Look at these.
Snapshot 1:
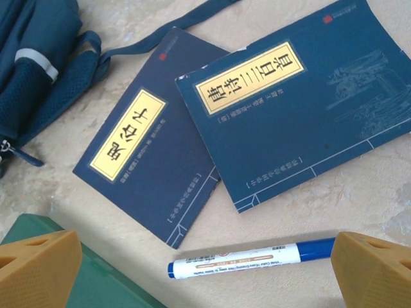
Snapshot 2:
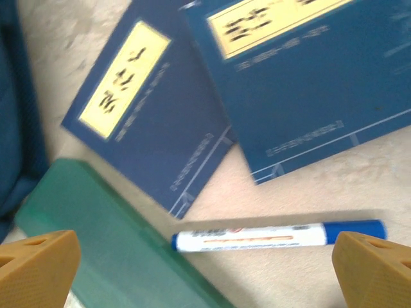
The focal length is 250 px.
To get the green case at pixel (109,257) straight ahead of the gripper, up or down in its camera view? Down.
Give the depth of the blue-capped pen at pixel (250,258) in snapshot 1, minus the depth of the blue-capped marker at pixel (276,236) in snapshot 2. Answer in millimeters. 27 mm.
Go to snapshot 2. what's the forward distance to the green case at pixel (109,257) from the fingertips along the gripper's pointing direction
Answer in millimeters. 57 mm.
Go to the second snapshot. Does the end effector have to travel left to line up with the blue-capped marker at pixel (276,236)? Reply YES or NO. NO.
